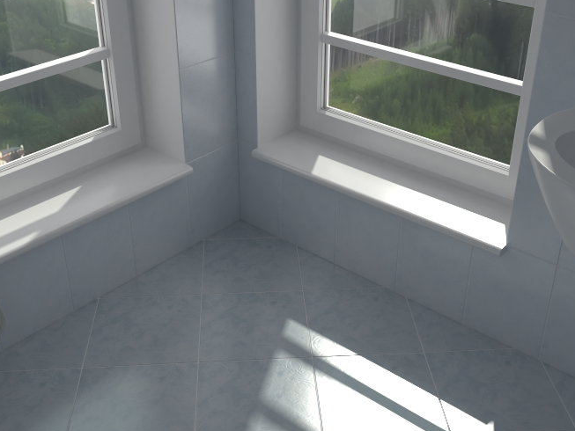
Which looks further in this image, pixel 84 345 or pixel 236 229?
pixel 236 229

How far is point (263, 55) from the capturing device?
261 centimetres

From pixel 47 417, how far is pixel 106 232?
62 cm

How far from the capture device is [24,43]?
226cm

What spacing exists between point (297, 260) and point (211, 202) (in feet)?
1.24

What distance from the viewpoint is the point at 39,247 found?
7.54ft

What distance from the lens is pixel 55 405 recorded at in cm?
214

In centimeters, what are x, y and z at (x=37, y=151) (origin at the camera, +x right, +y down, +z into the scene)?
(-78, -20, 242)

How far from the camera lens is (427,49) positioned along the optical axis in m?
2.38

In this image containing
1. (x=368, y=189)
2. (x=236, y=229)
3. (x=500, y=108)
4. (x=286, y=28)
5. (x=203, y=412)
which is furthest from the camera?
(x=236, y=229)

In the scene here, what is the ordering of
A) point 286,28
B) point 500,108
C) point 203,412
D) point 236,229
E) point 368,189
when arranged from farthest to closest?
1. point 236,229
2. point 286,28
3. point 368,189
4. point 500,108
5. point 203,412

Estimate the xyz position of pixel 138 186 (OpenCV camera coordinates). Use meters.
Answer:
(-0.48, -0.09, 2.51)

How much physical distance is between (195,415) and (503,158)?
1.17m

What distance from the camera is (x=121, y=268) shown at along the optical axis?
2589 millimetres

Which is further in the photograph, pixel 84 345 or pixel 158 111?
pixel 158 111

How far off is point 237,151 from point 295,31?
0.48m

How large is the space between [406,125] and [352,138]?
227 mm

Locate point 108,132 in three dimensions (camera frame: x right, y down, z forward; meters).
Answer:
(-0.60, -0.28, 2.60)

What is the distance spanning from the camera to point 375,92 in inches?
101

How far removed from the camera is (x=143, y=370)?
225cm

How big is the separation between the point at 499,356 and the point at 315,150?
3.07 ft

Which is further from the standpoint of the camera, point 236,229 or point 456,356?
point 236,229

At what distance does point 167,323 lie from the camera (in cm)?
244
